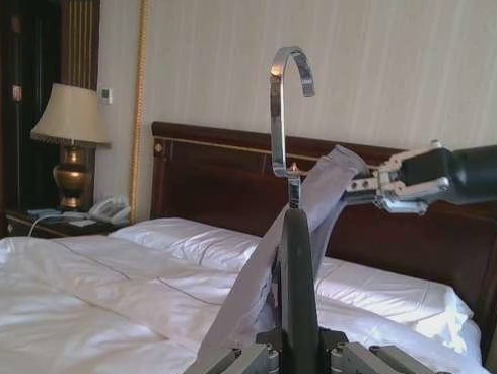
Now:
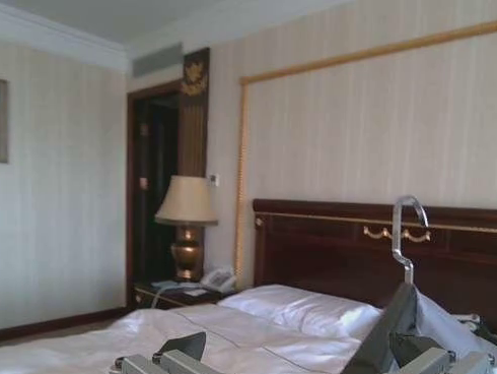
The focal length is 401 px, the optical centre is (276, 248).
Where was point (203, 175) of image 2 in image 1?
[93, 88]
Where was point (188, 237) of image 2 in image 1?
[73, 160]
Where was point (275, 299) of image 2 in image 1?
[174, 232]
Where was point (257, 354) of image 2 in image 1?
[150, 286]
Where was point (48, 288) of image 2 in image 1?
out of view
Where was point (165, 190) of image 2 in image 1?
[45, 102]
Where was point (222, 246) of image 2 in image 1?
[115, 173]
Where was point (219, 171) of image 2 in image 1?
[113, 86]
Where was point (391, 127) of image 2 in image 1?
[307, 53]
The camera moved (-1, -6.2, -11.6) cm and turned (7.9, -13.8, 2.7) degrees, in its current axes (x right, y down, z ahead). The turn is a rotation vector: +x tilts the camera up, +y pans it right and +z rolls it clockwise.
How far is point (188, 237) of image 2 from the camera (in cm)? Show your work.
Same point in image 1: (73, 160)
Lens distortion: small
Without the rotation = (73, 160) rotated by (-7.9, 13.8, -2.7) degrees = (183, 228)
Shift in y = 228 − 237 = -9 px, too small to triangulate
Depth ≈ 281.9 cm
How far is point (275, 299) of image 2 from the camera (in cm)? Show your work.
Same point in image 1: (174, 232)
Lens distortion: small
Without the rotation = (174, 232) rotated by (-7.9, 13.8, -2.7) degrees = (273, 290)
Shift in y = 290 − 299 = -9 px, too small to triangulate
Depth ≈ 215.7 cm
